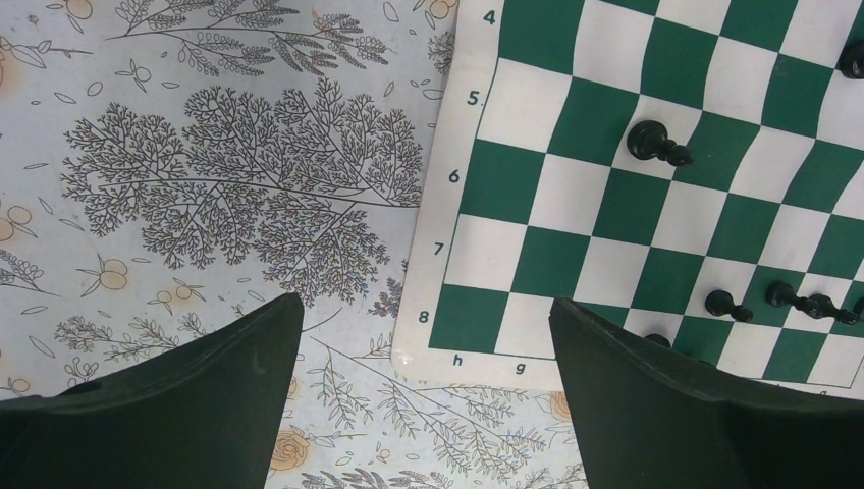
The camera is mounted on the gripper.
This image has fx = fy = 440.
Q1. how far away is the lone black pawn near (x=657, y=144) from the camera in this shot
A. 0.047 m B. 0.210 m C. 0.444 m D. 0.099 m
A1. B. 0.210 m

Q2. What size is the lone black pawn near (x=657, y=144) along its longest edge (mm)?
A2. 30 mm

